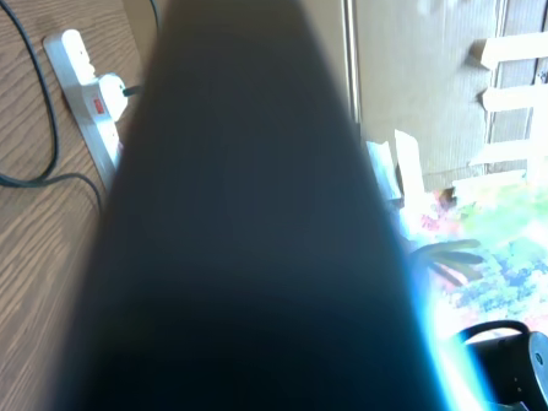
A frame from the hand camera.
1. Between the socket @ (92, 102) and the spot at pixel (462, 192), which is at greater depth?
The spot at pixel (462, 192)
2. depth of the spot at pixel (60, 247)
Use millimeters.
375 millimeters
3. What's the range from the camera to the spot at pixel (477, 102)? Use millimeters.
970 millimeters
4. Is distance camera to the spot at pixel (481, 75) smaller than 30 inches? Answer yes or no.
No
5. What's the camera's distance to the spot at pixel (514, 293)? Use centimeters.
131.6 centimeters
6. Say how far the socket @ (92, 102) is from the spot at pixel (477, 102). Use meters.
0.871 meters
